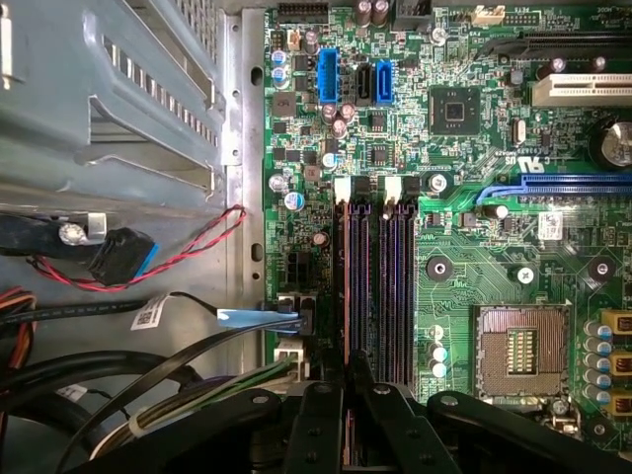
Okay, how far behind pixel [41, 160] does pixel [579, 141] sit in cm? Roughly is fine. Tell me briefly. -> My estimate is 11 cm.
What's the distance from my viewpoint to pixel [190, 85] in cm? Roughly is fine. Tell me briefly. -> It's 14 cm away.
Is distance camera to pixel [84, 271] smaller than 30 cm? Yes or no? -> yes
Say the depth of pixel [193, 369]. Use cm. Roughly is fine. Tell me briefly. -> The depth is 18 cm.
